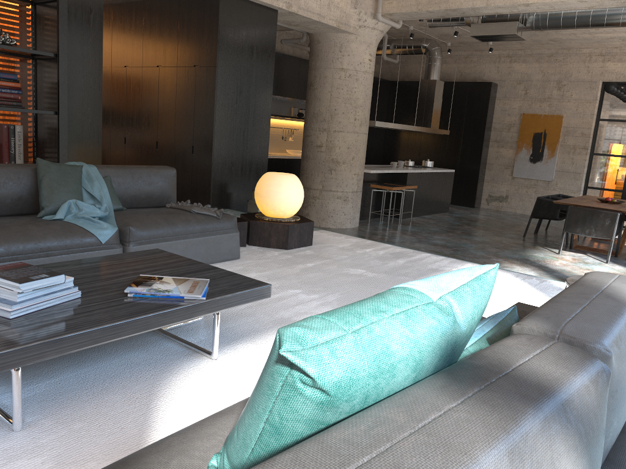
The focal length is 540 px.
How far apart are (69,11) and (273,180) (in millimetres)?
2393

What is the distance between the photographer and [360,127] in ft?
28.6

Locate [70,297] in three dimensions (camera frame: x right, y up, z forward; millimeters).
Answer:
(-965, -252, 2158)

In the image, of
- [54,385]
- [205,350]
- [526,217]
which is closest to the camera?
[54,385]

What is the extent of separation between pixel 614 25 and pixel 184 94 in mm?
5612

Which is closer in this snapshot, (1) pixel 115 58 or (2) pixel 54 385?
(2) pixel 54 385

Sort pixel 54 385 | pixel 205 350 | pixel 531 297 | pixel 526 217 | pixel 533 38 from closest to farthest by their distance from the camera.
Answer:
pixel 54 385, pixel 205 350, pixel 531 297, pixel 533 38, pixel 526 217

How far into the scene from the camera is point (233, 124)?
6.76 m

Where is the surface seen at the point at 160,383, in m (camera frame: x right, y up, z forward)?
(-0.61, -0.60, 2.18)

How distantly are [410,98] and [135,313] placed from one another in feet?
42.8

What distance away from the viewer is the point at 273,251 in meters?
4.70

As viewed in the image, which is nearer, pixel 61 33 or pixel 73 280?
pixel 73 280

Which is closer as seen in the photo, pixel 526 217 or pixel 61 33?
pixel 61 33

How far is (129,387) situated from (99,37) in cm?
413

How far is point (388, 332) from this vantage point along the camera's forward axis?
33.5 inches

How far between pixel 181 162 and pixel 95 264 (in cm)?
442

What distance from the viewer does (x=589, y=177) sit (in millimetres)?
12291

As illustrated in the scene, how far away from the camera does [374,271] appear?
431cm

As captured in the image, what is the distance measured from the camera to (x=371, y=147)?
562 inches

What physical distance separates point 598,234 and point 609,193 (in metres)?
4.90

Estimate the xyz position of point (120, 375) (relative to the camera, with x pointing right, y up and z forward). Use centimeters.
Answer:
(-78, -58, 221)

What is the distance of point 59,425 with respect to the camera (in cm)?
183

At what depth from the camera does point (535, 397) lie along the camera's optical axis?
850 mm
